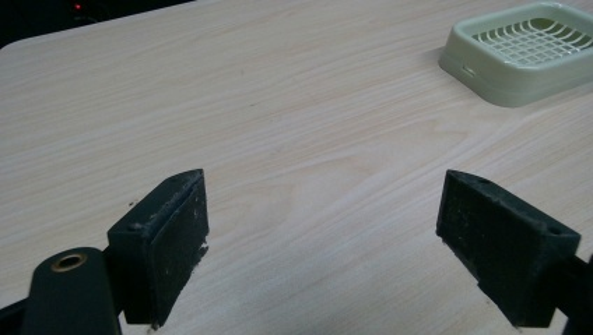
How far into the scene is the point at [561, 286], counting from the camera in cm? Around 6.6 cm
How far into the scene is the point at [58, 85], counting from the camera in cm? Around 29.4 cm
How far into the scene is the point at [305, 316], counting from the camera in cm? Around 15.0 cm
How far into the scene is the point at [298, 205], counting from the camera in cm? Around 19.2 cm
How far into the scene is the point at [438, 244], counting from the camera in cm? Around 16.9 cm
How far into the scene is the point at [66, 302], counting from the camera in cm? Around 5.2 cm
